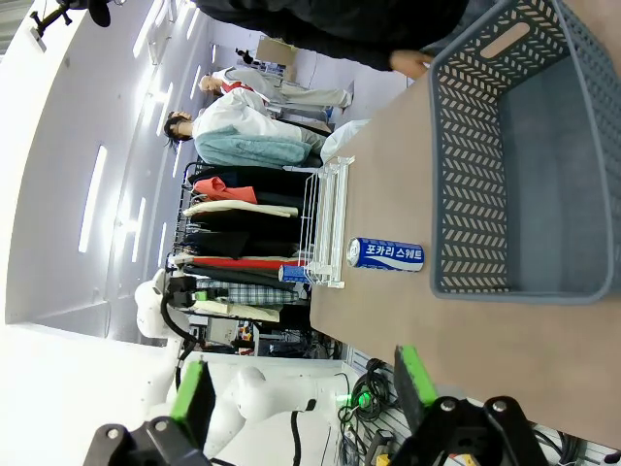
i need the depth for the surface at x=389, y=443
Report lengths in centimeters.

69.9

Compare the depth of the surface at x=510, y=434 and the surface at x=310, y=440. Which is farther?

surface at x=310, y=440

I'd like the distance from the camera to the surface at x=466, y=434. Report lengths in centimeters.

8.6

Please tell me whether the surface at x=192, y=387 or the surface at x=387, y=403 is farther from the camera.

surface at x=387, y=403

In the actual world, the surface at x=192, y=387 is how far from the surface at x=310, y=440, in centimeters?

99.4

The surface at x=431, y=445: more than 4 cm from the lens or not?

yes

